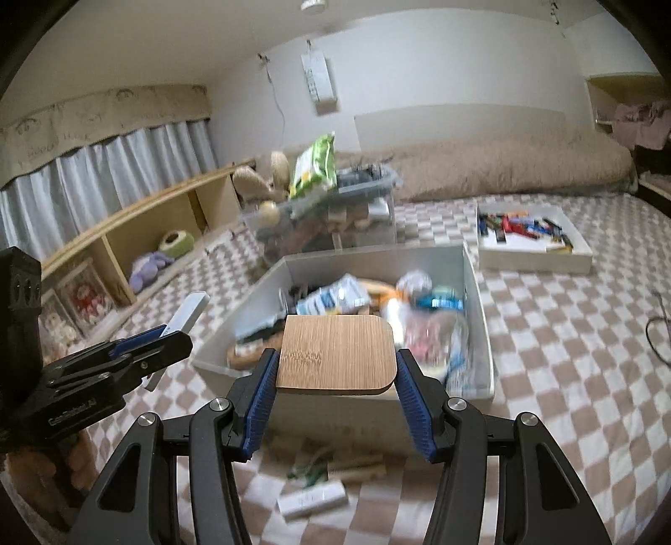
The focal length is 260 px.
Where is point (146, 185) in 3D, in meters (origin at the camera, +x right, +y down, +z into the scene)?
(-0.889, -0.477, 0.891)

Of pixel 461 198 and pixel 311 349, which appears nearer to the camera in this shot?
pixel 311 349

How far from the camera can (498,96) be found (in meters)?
0.813

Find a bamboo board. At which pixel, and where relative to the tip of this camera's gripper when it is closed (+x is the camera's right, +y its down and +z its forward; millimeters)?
(335, 354), offset (-2, -6, -13)

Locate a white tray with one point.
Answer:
(533, 247)

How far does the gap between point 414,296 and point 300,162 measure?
40.8 cm

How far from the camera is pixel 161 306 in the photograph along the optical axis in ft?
2.073

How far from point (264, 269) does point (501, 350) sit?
2.046 ft

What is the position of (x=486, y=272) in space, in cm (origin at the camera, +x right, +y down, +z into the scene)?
(29.8, -3.1, 45.8)

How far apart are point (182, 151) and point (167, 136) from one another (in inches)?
5.36

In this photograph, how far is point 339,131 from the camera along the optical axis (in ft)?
3.761

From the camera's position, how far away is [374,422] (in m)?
0.189

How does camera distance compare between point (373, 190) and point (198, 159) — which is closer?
point (373, 190)

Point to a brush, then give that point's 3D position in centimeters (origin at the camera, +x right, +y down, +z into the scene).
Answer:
(357, 467), at (1.9, 17.0, 20.2)

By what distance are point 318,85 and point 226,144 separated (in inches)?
27.42

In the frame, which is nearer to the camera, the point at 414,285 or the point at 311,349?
the point at 311,349

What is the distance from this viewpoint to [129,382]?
10.2 centimetres

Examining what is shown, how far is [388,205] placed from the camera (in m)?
0.545

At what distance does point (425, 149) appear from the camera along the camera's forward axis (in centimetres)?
96.5

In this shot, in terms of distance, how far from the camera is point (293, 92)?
3.470ft

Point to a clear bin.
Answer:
(327, 218)
